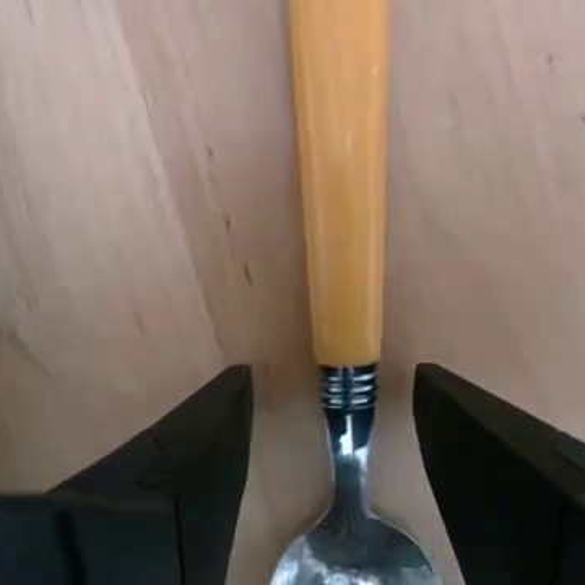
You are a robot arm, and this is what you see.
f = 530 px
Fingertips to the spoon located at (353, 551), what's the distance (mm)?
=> It measures 35 millimeters.
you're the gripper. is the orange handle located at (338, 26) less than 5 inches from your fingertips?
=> yes
